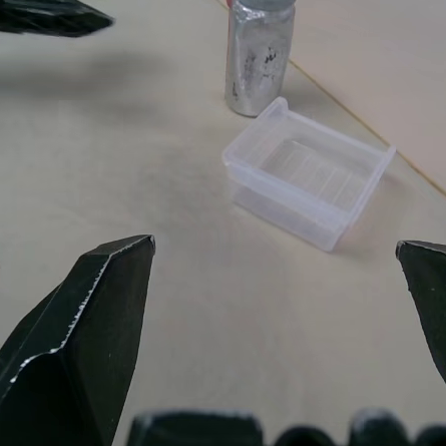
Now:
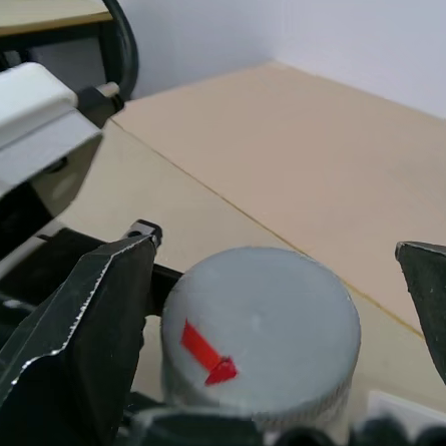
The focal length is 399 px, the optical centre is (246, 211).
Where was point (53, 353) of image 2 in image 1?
on the gripper
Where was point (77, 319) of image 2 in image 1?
on the gripper
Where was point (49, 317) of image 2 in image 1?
on the gripper
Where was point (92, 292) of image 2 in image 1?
on the gripper
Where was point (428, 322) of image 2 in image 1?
on the gripper
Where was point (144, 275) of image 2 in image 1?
on the gripper
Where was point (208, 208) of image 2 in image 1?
[206, 8]
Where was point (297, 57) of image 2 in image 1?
out of view
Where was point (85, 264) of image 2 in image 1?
on the gripper
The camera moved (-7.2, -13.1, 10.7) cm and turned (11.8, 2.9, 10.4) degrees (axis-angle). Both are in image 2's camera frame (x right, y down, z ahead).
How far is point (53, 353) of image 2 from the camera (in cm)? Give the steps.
Same point in image 1: it moves with the camera, so can't triangulate
Depth ≈ 5.7 cm
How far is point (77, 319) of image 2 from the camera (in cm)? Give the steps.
Same point in image 1: it moves with the camera, so can't triangulate
Depth ≈ 6.2 cm
